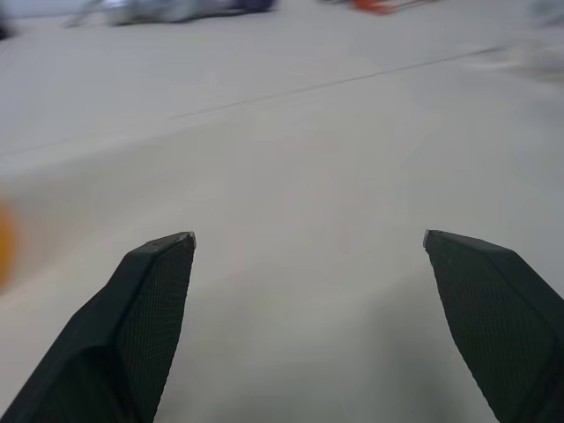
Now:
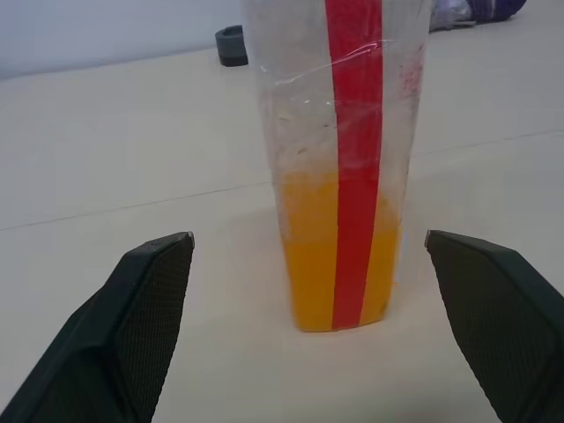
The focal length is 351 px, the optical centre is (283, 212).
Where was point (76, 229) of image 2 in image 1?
out of view
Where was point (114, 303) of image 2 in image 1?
on the gripper
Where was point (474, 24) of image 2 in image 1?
[238, 11]
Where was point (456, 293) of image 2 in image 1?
on the gripper
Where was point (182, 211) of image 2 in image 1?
out of view
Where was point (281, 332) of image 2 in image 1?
out of view
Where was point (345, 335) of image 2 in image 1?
out of view
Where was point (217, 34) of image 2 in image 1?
out of view
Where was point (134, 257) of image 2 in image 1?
on the gripper
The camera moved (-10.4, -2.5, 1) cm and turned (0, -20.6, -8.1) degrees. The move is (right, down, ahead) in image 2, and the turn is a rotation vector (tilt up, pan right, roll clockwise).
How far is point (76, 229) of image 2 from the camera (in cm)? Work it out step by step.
Match in image 1: out of view, so can't triangulate
Depth ≈ 23.0 cm
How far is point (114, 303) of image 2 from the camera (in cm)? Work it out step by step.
Match in image 1: it moves with the camera, so can't triangulate
Depth ≈ 6.3 cm
